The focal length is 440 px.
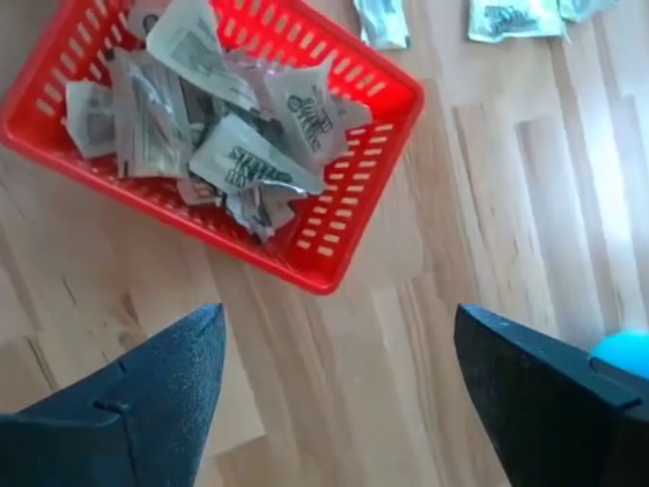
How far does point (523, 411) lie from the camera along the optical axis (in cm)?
8.1

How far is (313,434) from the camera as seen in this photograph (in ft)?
0.888

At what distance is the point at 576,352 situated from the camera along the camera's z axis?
3.13 inches

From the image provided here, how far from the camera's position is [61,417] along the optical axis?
0.055m

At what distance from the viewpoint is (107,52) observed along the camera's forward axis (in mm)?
201

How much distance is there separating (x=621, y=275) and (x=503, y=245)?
11.6 cm

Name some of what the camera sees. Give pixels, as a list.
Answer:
- red mesh basket (203, 149)

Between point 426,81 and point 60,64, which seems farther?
point 426,81

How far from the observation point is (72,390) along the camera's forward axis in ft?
0.206

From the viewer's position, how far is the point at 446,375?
30.1cm

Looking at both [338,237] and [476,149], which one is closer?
[338,237]

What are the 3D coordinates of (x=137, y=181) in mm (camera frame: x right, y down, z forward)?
(-90, -29, 207)

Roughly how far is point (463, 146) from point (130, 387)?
27.5 centimetres

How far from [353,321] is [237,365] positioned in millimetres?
76

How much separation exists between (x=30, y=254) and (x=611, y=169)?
0.391 m

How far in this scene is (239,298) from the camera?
25.0 centimetres

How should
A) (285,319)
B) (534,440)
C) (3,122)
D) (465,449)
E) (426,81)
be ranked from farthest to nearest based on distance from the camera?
(465,449)
(426,81)
(285,319)
(3,122)
(534,440)

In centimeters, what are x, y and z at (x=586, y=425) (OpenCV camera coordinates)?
(3.8, 2.7, 6.6)
